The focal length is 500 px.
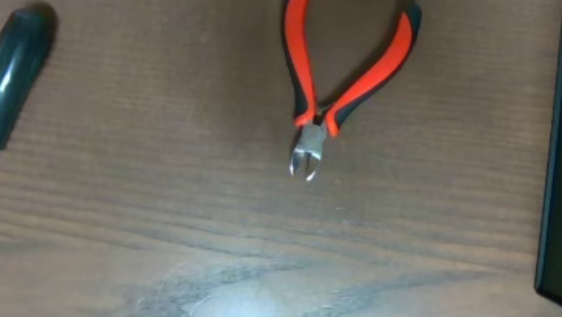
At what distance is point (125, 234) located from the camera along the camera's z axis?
277 millimetres

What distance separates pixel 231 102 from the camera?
0.278 m

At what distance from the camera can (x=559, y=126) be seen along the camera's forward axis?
0.880 ft

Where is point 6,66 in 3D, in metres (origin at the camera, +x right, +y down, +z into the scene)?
(-0.136, -0.045, 0.262)

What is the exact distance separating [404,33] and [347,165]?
7.6 cm

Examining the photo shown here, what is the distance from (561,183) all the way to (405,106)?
9.3cm

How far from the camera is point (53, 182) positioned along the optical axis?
0.279 m

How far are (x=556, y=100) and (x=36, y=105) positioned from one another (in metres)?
0.285

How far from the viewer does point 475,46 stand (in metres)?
0.276

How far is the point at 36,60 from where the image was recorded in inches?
10.61

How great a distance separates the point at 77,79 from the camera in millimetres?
280

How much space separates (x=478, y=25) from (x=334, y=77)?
8.5 cm

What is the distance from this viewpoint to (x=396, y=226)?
274 millimetres

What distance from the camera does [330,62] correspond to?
0.278m

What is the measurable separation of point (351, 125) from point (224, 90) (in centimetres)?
7.2

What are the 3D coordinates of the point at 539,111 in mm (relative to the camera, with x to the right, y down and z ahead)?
(145, -26, 274)

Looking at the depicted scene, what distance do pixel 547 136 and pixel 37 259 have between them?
291 mm

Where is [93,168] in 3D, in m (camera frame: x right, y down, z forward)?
(-0.102, 0.006, 0.279)
